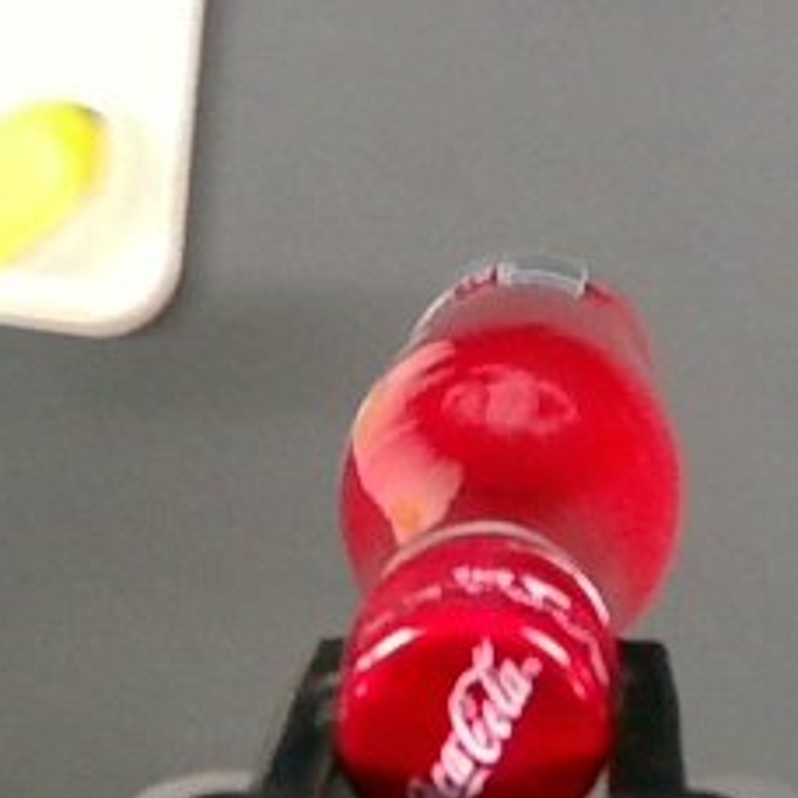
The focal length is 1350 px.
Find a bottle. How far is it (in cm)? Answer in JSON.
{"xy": [512, 460], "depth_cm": 17.0}
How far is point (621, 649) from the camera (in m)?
0.14
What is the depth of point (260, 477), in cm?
55.5
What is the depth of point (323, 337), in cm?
54.5
